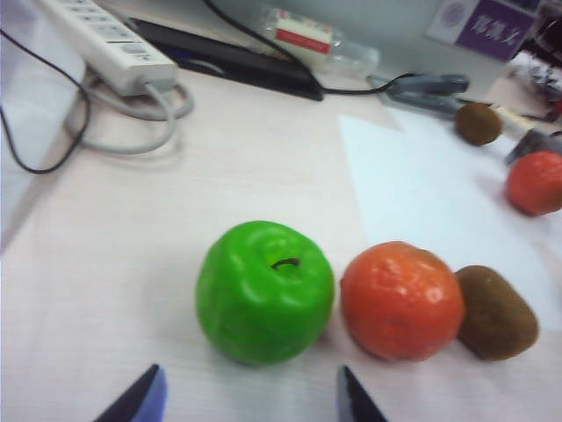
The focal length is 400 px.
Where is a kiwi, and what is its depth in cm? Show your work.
Position in the image: (498, 330)
Opposite edges: (496, 273), (498, 360)
Size in pixels = sqrt((498 - 496)^2 + (360 - 273)^2) = 87 px
Real size ≈ 6.2 cm
Depth = focal length * real size / size in pixels = 400 * 6.2 / 87 = 28.5 cm
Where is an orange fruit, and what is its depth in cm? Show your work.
Position in the image: (402, 305)
Opposite edges: (341, 301), (462, 301)
Size in pixels = 462 - 341 = 121 px
Real size ≈ 7.4 cm
Depth = focal length * real size / size in pixels = 400 * 7.4 / 121 = 24.5 cm
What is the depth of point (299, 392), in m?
0.24
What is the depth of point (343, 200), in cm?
39.4
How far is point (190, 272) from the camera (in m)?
0.28
